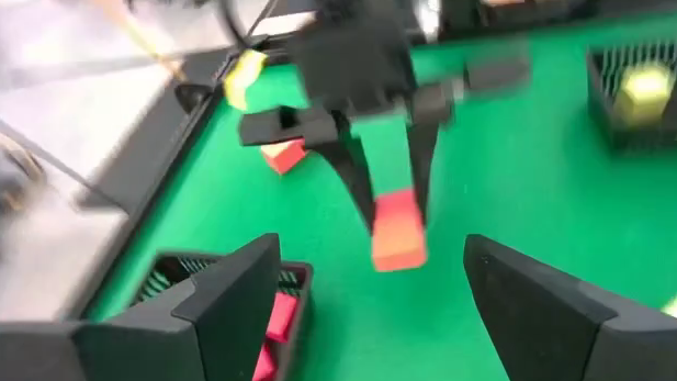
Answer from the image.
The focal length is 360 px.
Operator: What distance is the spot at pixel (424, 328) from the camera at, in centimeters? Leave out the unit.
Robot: 27.1
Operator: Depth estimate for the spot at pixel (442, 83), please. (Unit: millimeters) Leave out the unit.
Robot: 213
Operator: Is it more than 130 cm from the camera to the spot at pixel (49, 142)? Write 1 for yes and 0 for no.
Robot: 1
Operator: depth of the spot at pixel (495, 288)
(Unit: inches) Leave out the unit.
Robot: 3.5
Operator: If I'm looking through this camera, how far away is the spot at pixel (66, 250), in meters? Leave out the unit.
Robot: 1.820
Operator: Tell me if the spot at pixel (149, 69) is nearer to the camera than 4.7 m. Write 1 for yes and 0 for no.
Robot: 1
